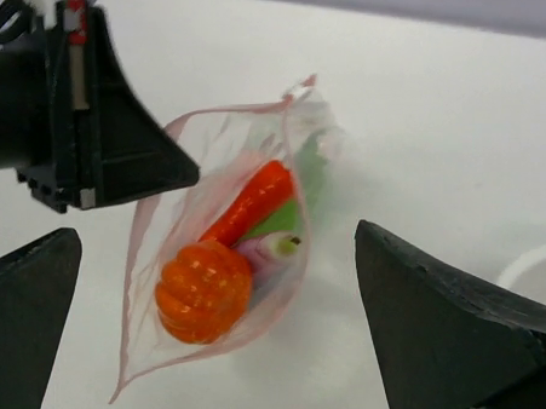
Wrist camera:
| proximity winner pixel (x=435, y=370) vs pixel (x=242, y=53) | pixel (x=435, y=370) |
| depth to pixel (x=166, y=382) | 474mm |
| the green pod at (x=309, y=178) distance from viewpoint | 521mm |
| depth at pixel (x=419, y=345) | 104mm |
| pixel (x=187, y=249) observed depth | 382mm |
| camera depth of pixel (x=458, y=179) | 492mm |
